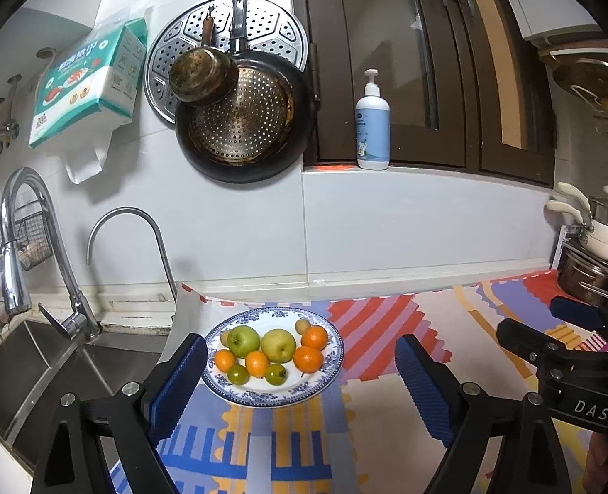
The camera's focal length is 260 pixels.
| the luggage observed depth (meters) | not found |
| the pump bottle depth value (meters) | 0.397 |
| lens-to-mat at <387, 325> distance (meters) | 0.414 |
